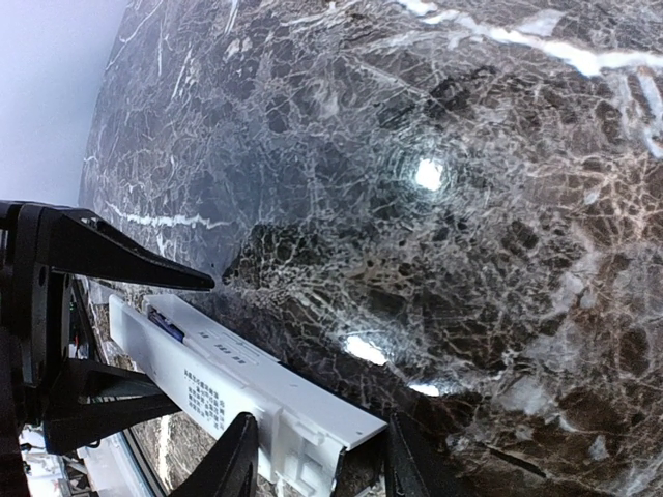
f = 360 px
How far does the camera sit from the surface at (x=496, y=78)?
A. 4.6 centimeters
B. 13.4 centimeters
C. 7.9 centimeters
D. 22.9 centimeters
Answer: C
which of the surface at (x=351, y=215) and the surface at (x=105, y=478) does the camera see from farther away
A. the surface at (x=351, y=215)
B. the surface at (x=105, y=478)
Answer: B
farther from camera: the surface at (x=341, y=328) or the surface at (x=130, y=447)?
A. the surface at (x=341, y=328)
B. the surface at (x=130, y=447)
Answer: B
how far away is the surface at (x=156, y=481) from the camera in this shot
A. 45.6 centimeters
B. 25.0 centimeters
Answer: B
